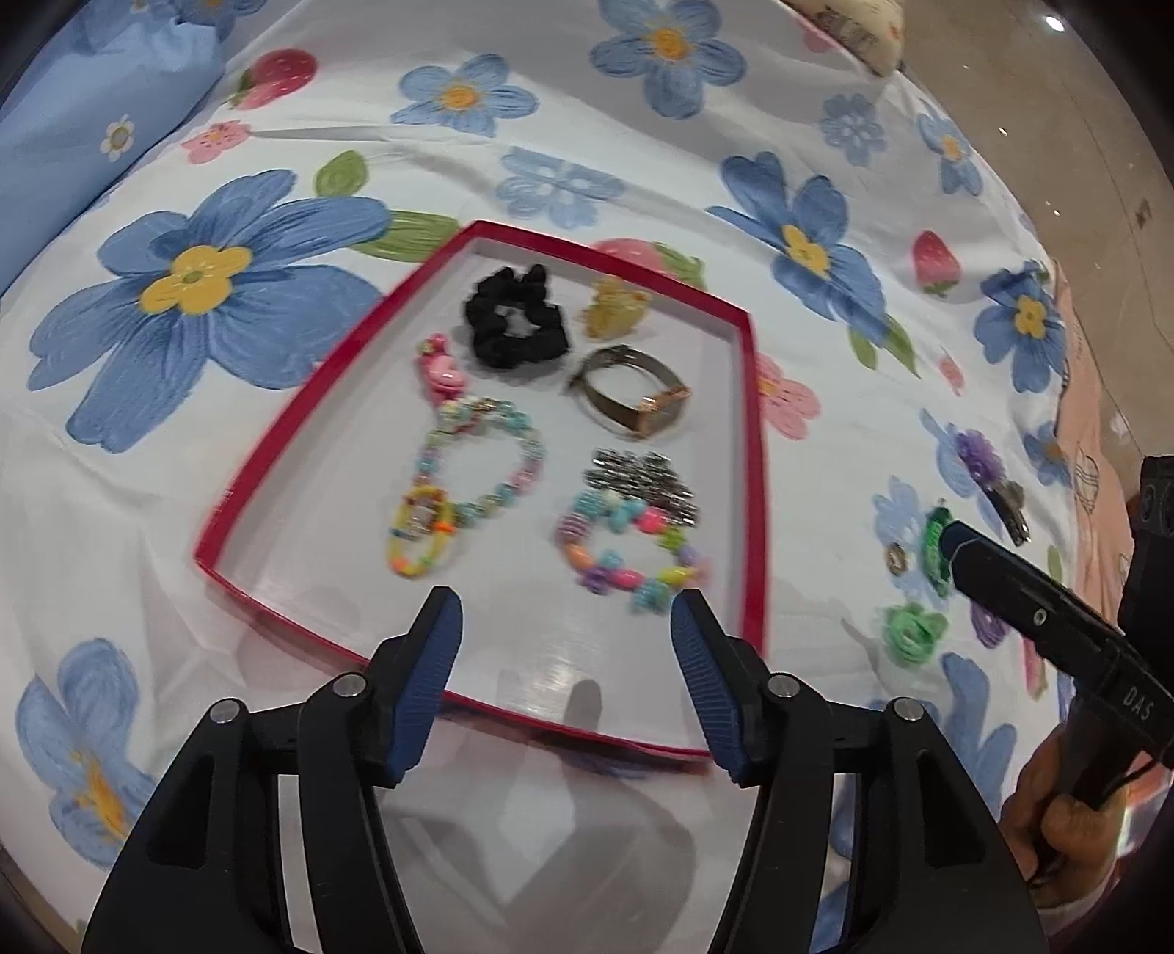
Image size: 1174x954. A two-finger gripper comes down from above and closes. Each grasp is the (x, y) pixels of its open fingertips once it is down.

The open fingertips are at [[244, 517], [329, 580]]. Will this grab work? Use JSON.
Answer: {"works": false, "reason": "finger_hits_object"}

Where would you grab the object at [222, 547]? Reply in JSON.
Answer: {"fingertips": [[220, 458], [297, 500]]}

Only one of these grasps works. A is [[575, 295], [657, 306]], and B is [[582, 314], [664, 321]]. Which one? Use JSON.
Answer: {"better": "A", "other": "slips"}

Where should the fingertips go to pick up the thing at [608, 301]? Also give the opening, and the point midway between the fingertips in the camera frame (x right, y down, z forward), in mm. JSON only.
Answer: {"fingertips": [[578, 284], [657, 324]], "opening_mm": 57, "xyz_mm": [33, -115, 274]}

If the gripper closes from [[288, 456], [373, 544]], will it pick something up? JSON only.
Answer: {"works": false, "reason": "misses"}

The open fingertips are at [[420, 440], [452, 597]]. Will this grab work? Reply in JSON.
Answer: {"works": false, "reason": "slips"}

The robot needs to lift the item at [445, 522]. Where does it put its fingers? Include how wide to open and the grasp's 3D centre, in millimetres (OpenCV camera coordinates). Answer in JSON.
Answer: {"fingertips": [[379, 474], [484, 562]], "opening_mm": 57, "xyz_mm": [-55, 14, 176]}

